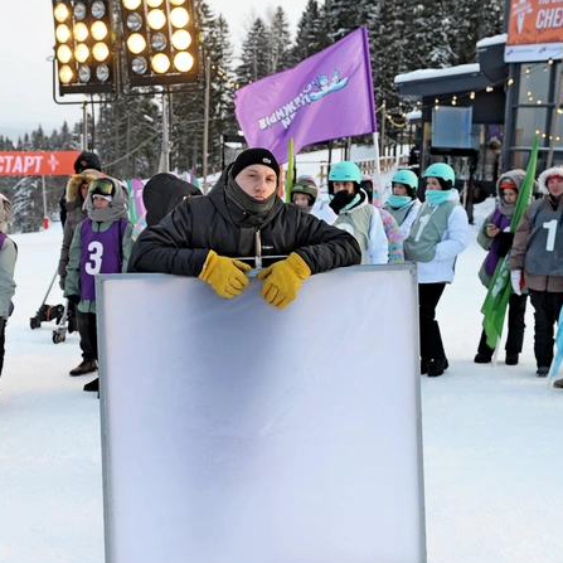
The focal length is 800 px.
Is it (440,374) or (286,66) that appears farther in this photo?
(286,66)

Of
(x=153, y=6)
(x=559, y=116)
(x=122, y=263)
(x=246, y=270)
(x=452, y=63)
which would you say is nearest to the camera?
(x=246, y=270)

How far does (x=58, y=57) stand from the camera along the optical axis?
10.2 m

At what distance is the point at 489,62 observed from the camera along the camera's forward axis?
76.8 feet

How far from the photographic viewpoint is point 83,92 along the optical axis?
10.2 m

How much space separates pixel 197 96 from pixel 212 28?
534cm

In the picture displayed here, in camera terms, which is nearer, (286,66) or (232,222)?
(232,222)

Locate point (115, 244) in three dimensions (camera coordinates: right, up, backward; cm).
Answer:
(-135, 30, -650)

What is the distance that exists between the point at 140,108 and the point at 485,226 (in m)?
57.2

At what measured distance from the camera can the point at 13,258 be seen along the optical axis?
6318 millimetres

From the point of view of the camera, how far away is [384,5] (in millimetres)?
51974

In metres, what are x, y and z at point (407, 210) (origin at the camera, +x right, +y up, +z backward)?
(1.17, 0.65, -7.40)

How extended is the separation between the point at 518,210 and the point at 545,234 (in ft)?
1.62

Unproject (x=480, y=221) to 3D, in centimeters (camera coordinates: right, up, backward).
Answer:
(581, 177, -2331)

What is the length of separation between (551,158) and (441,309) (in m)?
9.46

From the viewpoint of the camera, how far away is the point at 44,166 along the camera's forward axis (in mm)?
20648

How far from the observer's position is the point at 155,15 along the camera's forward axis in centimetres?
943

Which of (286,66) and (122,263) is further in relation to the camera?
(286,66)

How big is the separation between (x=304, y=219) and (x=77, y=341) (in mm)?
6422

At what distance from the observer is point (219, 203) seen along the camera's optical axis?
123 inches

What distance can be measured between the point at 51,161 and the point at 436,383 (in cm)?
1615

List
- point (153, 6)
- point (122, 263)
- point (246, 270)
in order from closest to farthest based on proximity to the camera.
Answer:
point (246, 270) → point (122, 263) → point (153, 6)

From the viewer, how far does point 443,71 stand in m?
26.0
